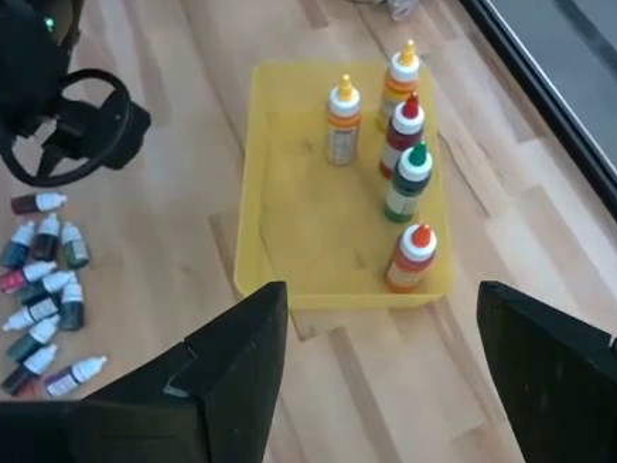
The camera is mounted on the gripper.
For the tiny vial at <78, 373> to get to the yellow tray at <317, 235>, it must be dragged across the image to the right.
Toward the tiny vial at <78, 373>, the yellow tray at <317, 235> must move in the image in this vertical direction: down.
